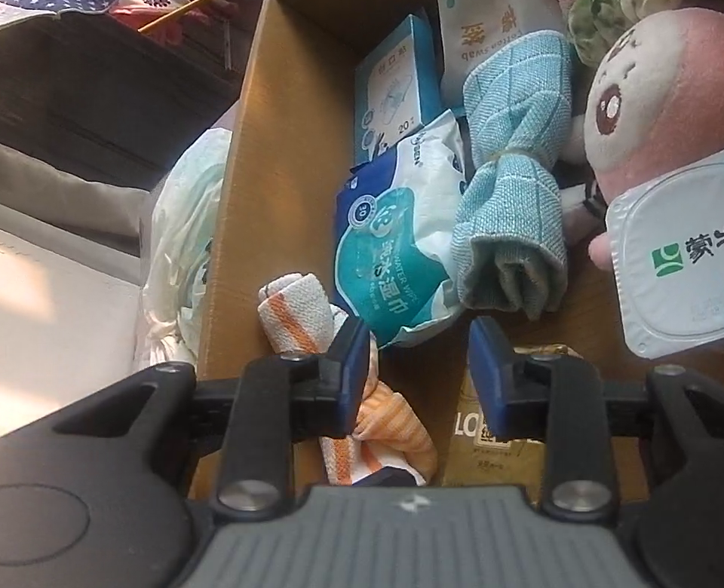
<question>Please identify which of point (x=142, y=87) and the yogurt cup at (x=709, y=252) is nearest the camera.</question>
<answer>The yogurt cup at (x=709, y=252).</answer>
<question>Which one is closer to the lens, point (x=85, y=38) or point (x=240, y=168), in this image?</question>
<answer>Point (x=240, y=168).</answer>
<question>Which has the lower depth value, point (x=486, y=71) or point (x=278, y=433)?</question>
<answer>Point (x=278, y=433).</answer>
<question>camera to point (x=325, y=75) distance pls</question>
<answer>40.3 centimetres.</answer>
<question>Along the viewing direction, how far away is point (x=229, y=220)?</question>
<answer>30.5 centimetres.</answer>
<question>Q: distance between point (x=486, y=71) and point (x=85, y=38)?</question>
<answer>88.6 centimetres.</answer>
